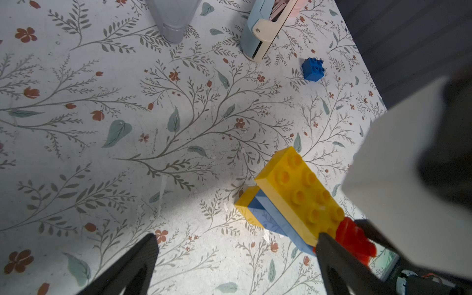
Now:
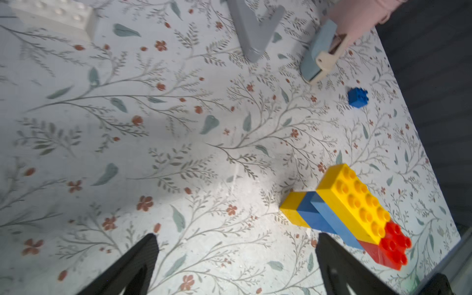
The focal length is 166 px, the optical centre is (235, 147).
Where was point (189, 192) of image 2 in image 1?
[93, 228]
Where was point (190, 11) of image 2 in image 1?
out of view
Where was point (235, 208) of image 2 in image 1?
[165, 232]
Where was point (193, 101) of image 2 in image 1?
[88, 105]
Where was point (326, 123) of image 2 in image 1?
[279, 104]
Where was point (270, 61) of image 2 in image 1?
[200, 39]
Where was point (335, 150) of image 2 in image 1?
[291, 134]
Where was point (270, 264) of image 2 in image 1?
[219, 289]
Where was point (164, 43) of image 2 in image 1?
[31, 30]
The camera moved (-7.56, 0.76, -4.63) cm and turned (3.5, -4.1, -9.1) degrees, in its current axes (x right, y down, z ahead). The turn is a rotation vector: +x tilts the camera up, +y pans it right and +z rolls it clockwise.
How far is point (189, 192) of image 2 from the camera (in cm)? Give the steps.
Same point in image 1: (93, 228)
Lens distortion: small, but non-square pixels can throw off triangulation
Depth by eye ≈ 20.8 cm
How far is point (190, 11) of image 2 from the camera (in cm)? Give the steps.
Same point in image 1: out of view, so can't triangulate
Depth by eye ≈ 26.8 cm
